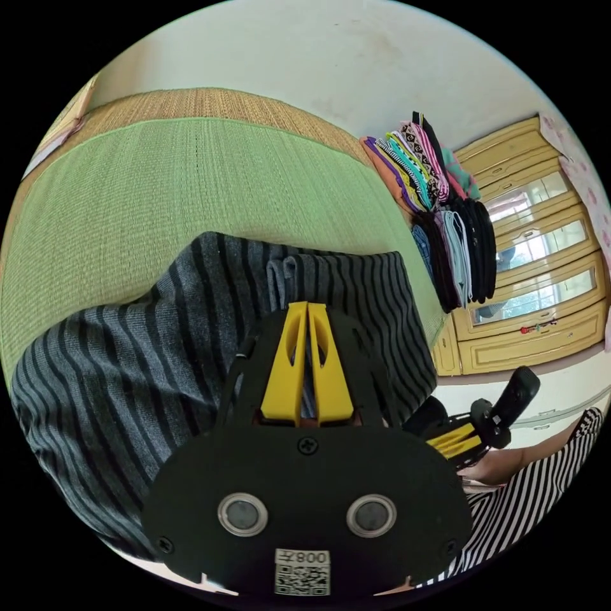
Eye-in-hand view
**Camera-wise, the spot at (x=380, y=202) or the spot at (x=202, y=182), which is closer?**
The spot at (x=202, y=182).

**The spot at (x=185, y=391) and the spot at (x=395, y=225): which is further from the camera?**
The spot at (x=395, y=225).

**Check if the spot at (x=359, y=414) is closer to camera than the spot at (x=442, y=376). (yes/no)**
Yes.

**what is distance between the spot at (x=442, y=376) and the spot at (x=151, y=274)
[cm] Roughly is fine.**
Around 242 centimeters.

